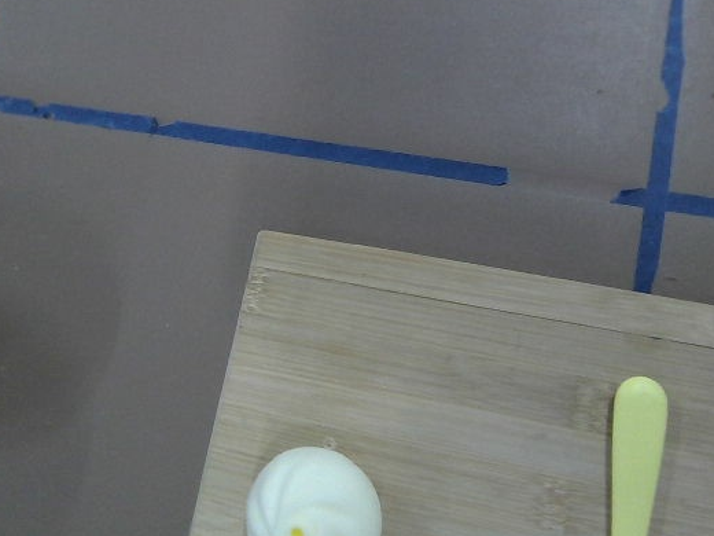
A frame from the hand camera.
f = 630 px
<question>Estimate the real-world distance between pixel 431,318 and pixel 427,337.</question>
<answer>0.009 m</answer>
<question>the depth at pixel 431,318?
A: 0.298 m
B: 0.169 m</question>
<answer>A: 0.298 m</answer>
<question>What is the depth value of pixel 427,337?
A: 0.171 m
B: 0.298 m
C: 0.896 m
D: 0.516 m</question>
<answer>B: 0.298 m</answer>
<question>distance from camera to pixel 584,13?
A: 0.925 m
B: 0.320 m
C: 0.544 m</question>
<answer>B: 0.320 m</answer>
